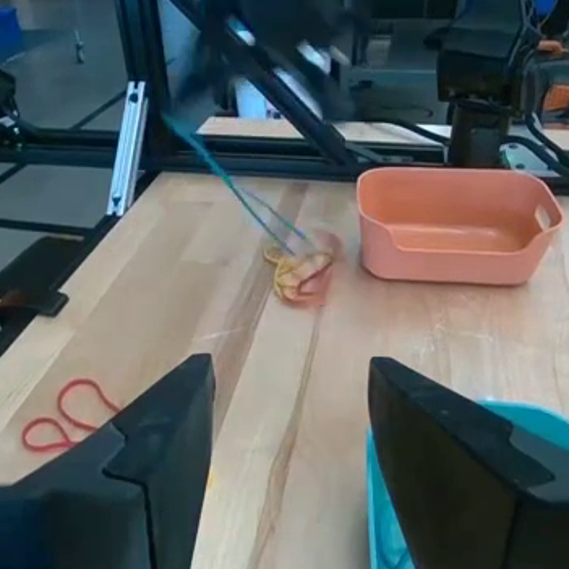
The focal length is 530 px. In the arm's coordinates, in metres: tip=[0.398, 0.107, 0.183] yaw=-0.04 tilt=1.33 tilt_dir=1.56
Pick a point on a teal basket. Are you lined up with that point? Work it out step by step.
Teal basket: pixel (391, 555)
Going straight down, the gripper lands: below the image
Error right in the image ~ 0.046 m
Error up in the image ~ 0.057 m
Image right, in the arm's axes = (cos(yaw), sin(yaw)) = (cos(-0.04), sin(-0.04)) = (0.999, -0.040)
Image up, in the arm's axes = (-sin(yaw), cos(yaw)) = (0.040, 0.999)
Move = error right * image right + error up * image up = 0.046 * (0.999, -0.040) + 0.057 * (0.040, 0.999) = (0.048, 0.055) m
New position = tip + move = (0.398, 0.107) + (0.048, 0.055) = (0.446, 0.162) m
Distance to move = sqrt(0.048**2 + 0.055**2) = 0.073 m
Lined up (within 0.02 m)? 0.073 >= 0.02, so no
